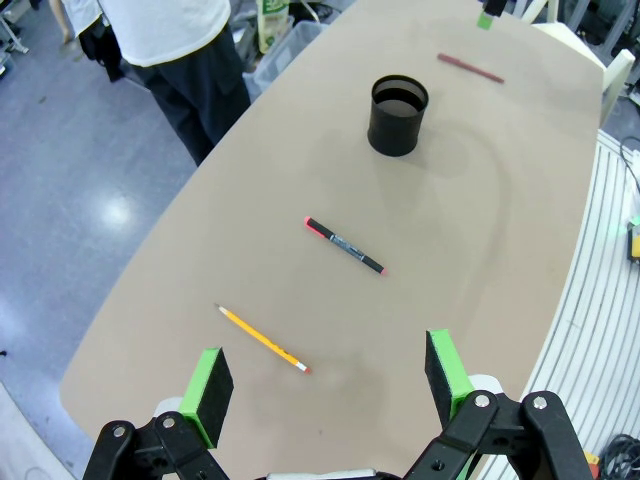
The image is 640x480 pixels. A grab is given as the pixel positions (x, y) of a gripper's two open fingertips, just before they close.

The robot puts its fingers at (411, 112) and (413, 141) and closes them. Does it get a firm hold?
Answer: Yes

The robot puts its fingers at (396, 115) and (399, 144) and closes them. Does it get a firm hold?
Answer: Yes

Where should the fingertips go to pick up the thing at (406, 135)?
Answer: [[366, 117], [426, 120]]

